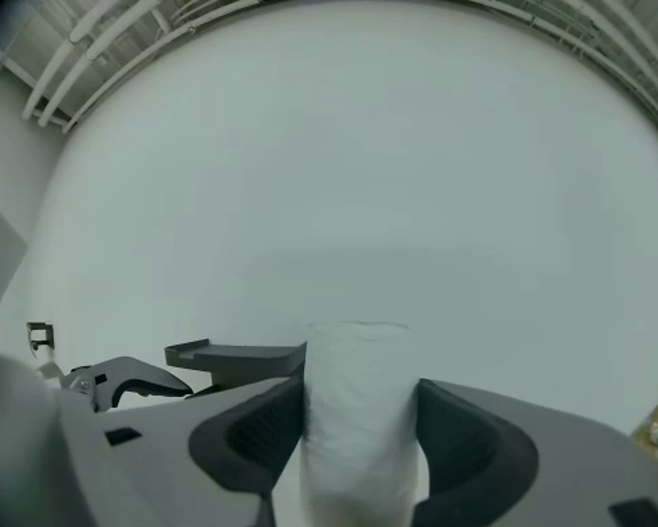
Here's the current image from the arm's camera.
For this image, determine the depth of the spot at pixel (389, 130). 30.1 cm
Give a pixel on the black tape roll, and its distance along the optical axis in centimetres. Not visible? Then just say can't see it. can't see it
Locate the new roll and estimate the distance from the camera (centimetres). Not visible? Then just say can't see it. (357, 431), 7.3 cm
